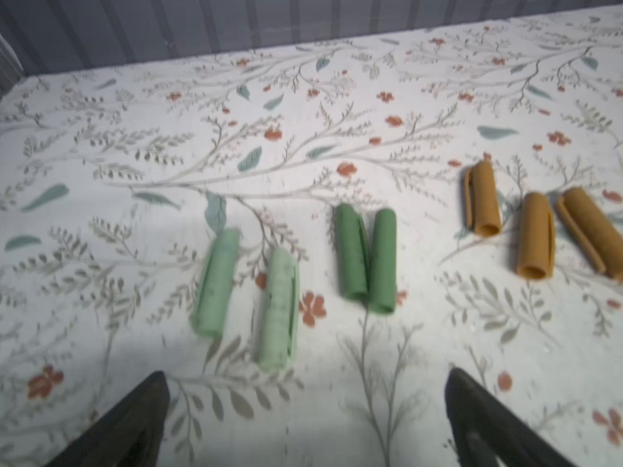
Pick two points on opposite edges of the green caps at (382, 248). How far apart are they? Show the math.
Physical size ≈ 5.7 cm
Edge pixels: (382, 313), (383, 209)
Size in pixels = √((383 − 382)² + (313 − 209)²) = 104 px
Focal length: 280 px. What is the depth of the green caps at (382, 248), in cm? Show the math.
Distance = focal length × physical size ÷ size in pixels = 280 × 5.7 ÷ 104 = 15.3 cm
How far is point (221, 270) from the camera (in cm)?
14.8
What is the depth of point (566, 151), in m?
0.21
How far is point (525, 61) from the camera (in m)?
0.30
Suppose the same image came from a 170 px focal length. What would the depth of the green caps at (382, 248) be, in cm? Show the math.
Distance = focal length × physical size ÷ size in pixels = 170 × 5.7 ÷ 104 = 9.3 cm
